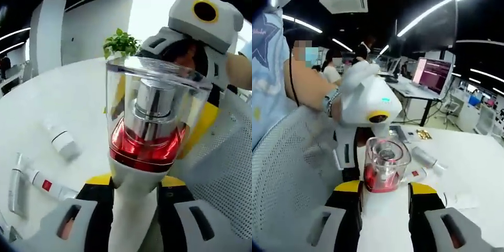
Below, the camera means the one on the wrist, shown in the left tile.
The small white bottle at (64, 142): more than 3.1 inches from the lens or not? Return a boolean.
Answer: true
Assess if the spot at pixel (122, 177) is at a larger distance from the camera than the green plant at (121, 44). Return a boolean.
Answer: false
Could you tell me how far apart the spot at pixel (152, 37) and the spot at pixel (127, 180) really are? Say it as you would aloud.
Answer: five inches
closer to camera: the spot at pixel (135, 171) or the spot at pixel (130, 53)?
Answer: the spot at pixel (135, 171)
